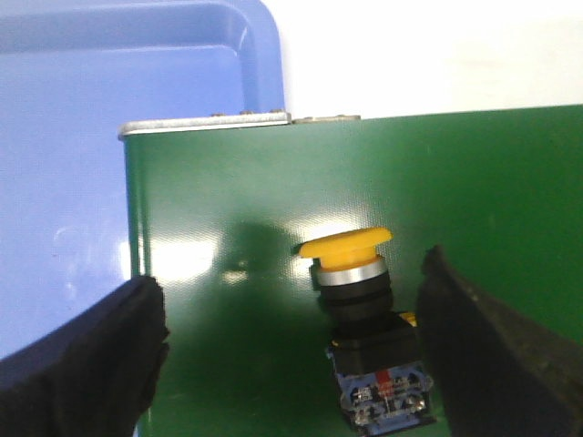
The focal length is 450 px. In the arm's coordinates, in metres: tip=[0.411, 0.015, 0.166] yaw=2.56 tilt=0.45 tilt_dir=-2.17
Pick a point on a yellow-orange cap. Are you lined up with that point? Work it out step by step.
Yellow-orange cap: pixel (351, 249)
Spot straight below the gripper: (284, 293)
Offset right in the image ≈ 0.026 m
Offset up in the image ≈ 0.020 m
Image right, in the arm's axes = (cos(yaw), sin(yaw)) = (cos(2.56), sin(2.56)) = (-0.836, 0.549)
Image up, in the arm's axes = (-sin(yaw), cos(yaw)) = (-0.549, -0.836)
Move = offset right * image right + offset up * image up = 0.026 * (-0.836, 0.549) + 0.020 * (-0.549, -0.836) = (-0.033, -0.002) m
Goal = tip + move = (0.411, 0.015) + (-0.033, -0.002) = (0.378, 0.013) m
Length of the move = sqrt((-0.033)^2 + (-0.002)^2) = 0.033 m
Lined up (within 0.02 m)? 0.033 >= 0.02, so no
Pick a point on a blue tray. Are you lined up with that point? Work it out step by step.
Blue tray: pixel (87, 67)
Spot straight below the gripper: (284, 293)
Offset right in the image ≈ -0.117 m
Offset up in the image ≈ 0.122 m
Image right, in the arm's axes = (cos(yaw), sin(yaw)) = (cos(2.56), sin(2.56)) = (-0.836, 0.549)
Image up, in the arm's axes = (-sin(yaw), cos(yaw)) = (-0.549, -0.836)
Move = offset right * image right + offset up * image up = -0.117 * (-0.836, 0.549) + 0.122 * (-0.549, -0.836) = (0.031, -0.166) m
Goal = tip + move = (0.411, 0.015) + (0.031, -0.166) = (0.442, -0.151) m
Length of the move = sqrt(0.031^2 + (-0.166)^2) = 0.169 m
Lined up (within 0.02 m)? 0.169 >= 0.02, so no
